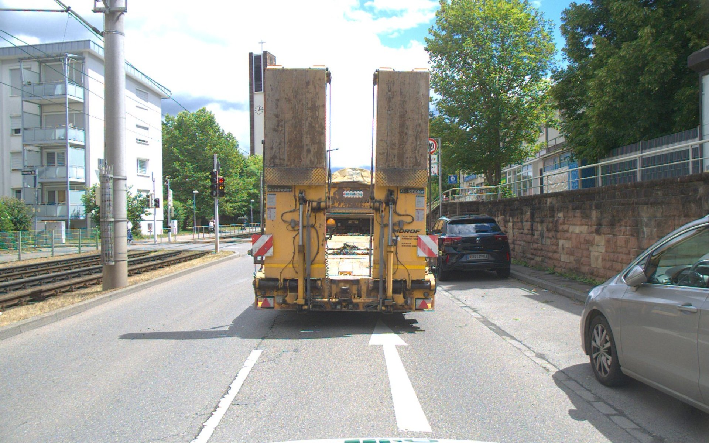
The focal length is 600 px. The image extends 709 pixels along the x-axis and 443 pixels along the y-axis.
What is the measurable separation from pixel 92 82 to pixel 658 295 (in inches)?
1852

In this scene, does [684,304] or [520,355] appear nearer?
[684,304]

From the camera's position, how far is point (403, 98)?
815cm

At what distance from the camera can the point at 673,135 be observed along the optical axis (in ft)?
46.9

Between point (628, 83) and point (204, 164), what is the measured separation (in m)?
56.3

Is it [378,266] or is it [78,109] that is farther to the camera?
[78,109]

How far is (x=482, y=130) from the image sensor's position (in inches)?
1009

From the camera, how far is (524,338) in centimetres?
763

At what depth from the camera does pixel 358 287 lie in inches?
334

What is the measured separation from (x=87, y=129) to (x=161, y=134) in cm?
1010

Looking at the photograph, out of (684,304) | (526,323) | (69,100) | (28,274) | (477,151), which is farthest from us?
(69,100)

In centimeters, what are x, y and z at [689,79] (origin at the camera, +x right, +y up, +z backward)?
(841, 337, -1524)

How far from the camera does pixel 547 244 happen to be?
48.7ft

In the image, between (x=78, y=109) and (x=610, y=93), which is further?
(x=78, y=109)

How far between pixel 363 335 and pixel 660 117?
38.0 feet

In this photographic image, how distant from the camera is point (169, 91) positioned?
179 feet

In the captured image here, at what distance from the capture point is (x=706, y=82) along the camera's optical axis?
1295cm

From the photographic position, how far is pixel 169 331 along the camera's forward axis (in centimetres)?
791

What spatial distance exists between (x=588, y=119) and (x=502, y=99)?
255 inches

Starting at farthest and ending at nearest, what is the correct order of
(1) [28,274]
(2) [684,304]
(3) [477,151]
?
(3) [477,151], (1) [28,274], (2) [684,304]

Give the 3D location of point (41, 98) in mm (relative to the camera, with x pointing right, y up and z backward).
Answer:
(-22957, 8244, -42996)

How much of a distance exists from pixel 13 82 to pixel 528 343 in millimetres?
49831

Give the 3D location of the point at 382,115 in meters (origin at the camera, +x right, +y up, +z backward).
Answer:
(0.30, 1.33, -8.11)
